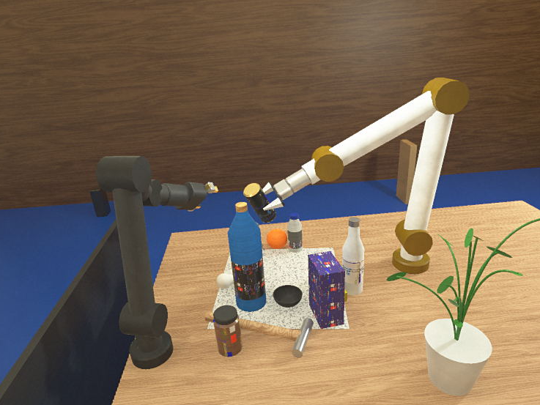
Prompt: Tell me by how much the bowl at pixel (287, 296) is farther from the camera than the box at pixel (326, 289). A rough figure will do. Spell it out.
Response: one hundred sixty-nine millimetres

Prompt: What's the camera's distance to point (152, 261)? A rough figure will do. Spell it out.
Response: two thousand seven hundred thirty-six millimetres

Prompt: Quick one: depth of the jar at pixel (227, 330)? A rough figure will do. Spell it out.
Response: eight hundred forty-three millimetres

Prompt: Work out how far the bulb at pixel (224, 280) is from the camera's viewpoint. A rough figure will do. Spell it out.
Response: one thousand one hundred four millimetres

